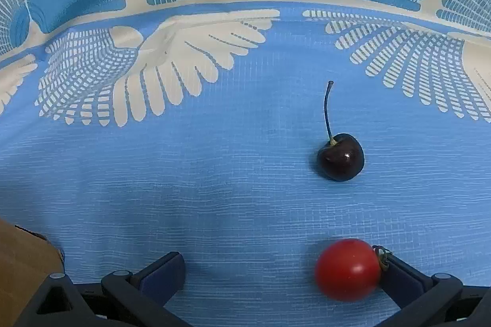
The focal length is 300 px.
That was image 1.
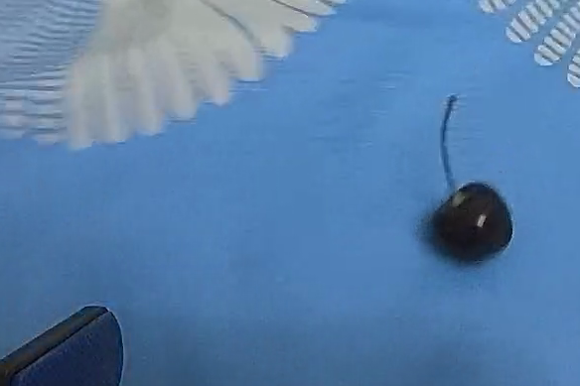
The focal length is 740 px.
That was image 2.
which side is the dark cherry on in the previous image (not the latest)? right
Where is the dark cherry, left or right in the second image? right
